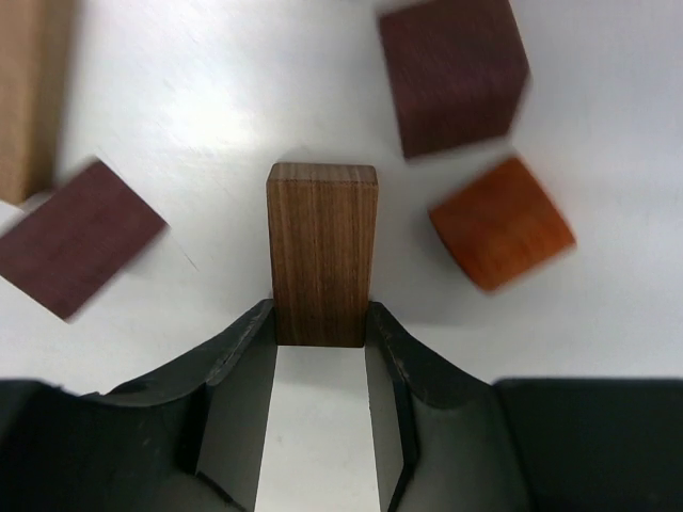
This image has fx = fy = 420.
Is it more than 6 centimeters in a straight line from the gripper's fingertips to the dark reddish flat block at column 75, row 240? Yes.
To reach the tan bar at column 27, row 96, which way would the dark brown cube at column 454, row 69 need to slide across the image, right or left? left
For the dark reddish flat block at column 75, row 240 to reach the dark brown cube at column 454, row 69, which vertical direction in the image does it need to move? up
